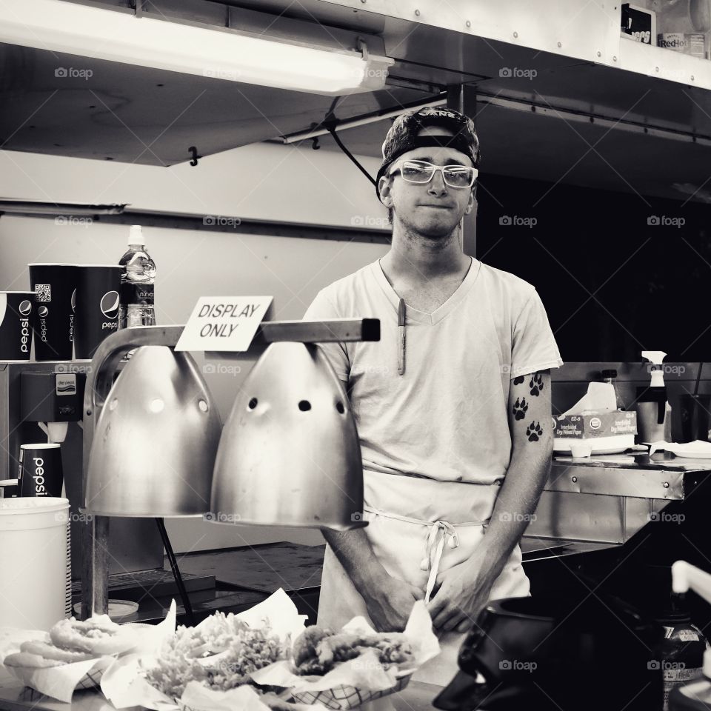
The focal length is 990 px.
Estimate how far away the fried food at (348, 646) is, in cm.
109.4
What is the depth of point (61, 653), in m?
1.19
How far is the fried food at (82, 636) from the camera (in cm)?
121.7
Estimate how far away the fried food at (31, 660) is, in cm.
118.0
